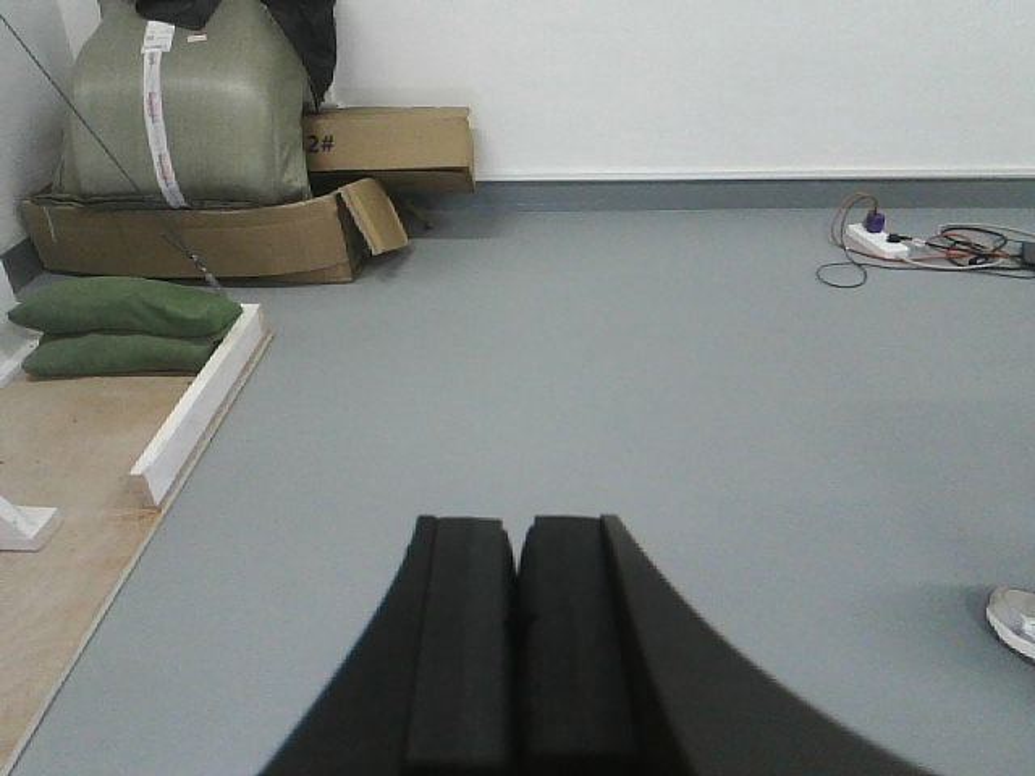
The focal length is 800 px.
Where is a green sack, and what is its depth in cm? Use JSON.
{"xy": [81, 306], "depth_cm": 181.0}
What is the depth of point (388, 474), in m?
1.559
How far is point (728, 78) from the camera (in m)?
2.493
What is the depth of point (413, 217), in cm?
269.2
